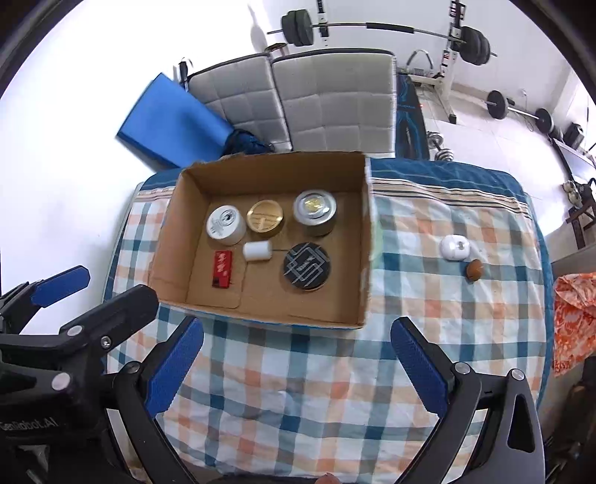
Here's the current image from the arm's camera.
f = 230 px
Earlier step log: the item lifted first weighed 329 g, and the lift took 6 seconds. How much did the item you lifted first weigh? The item lifted first weighed 329 g.
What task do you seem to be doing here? I seem to be moving small items into or out of an open cardboard box.
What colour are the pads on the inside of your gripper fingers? The pads are blue.
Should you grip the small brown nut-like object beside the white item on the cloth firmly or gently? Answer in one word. Gently
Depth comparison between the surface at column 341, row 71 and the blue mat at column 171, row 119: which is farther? The blue mat at column 171, row 119.
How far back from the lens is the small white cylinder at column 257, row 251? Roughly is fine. ~39 cm.
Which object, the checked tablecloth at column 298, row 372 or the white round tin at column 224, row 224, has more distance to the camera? The white round tin.
